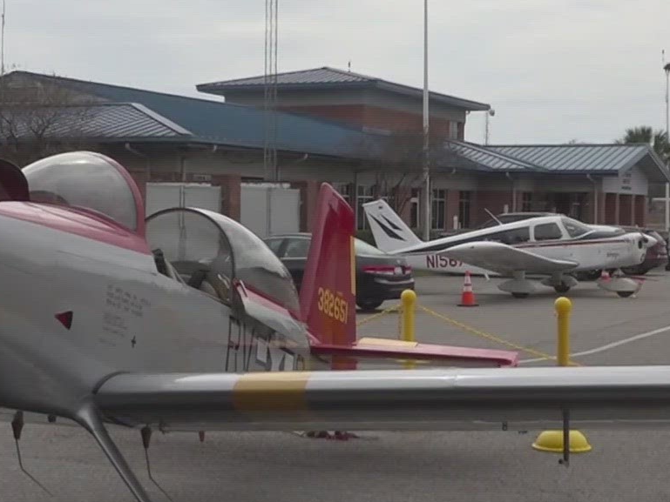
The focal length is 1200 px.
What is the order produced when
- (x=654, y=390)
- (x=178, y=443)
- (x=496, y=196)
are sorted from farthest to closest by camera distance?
(x=496, y=196), (x=178, y=443), (x=654, y=390)

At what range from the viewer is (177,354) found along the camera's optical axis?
5491 mm

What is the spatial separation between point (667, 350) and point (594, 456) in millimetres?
7549

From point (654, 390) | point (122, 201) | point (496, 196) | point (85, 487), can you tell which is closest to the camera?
point (654, 390)

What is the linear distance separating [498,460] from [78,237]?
13.4ft

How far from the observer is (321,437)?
29.3ft

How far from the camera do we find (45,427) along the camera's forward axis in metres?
9.31

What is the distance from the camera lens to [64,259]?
4816mm

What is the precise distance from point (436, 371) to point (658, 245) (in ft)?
103

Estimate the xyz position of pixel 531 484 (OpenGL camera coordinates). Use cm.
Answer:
(121, -144, -736)

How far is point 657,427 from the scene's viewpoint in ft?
16.0

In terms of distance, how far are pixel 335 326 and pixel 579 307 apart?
16.0 meters

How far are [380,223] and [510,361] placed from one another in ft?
74.0

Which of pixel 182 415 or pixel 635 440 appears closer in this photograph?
pixel 182 415

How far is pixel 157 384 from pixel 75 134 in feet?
83.8

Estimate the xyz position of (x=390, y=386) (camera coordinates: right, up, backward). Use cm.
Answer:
(21, -52, -460)

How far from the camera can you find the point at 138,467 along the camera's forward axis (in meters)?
7.79

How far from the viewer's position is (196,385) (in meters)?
4.82

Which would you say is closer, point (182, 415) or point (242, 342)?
point (182, 415)

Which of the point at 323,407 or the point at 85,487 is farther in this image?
the point at 85,487

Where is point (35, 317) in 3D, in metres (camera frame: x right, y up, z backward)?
(-1.16, -0.26, -4.64)

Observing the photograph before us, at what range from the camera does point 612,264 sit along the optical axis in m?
28.4

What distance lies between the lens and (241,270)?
6403mm
